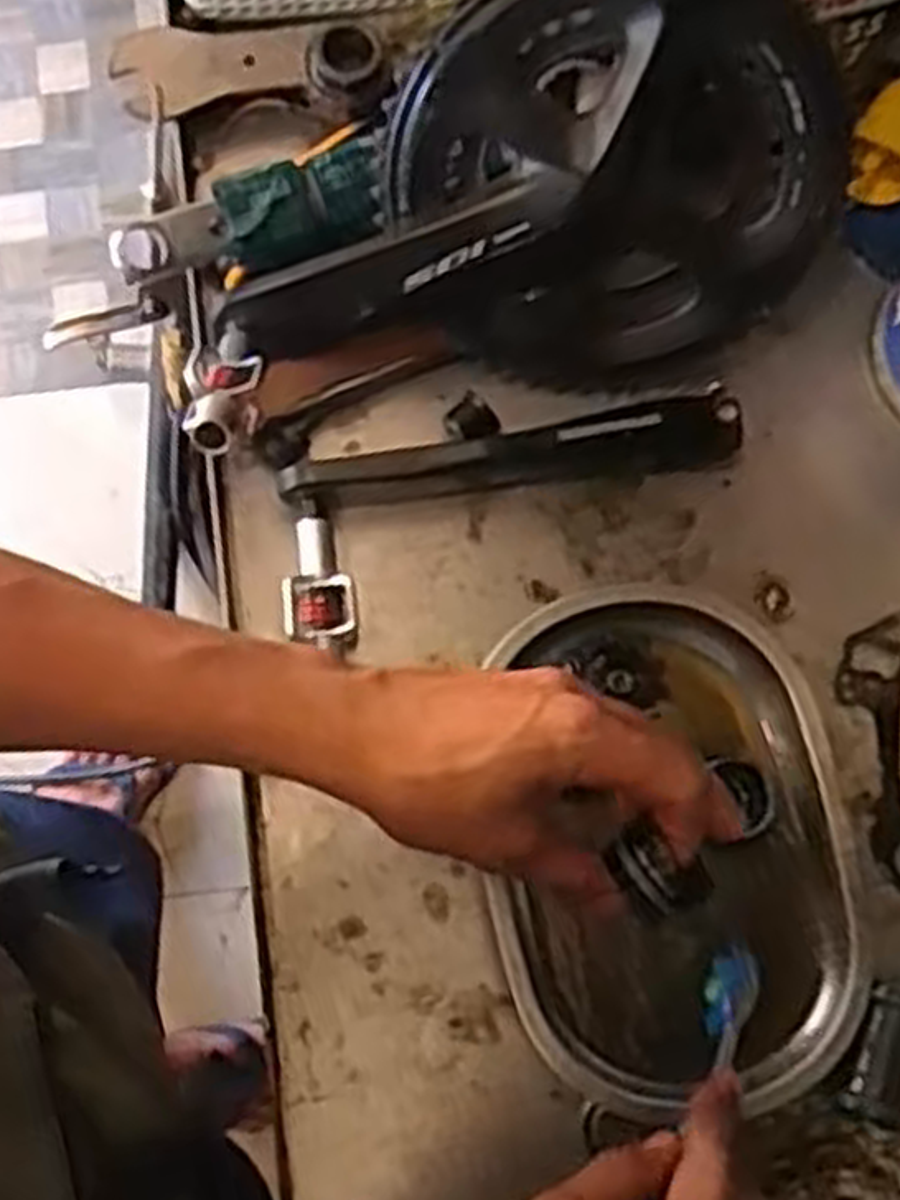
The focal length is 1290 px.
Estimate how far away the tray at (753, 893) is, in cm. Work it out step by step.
Edge pixels: (657, 588), (657, 1122)
Actual size ≈ 23.2 cm
Apparent size = 1122 - 588 = 534 px
Distance = focal length · actual size / apparent size = 1290 · 23.2 / 534 = 56.0 cm
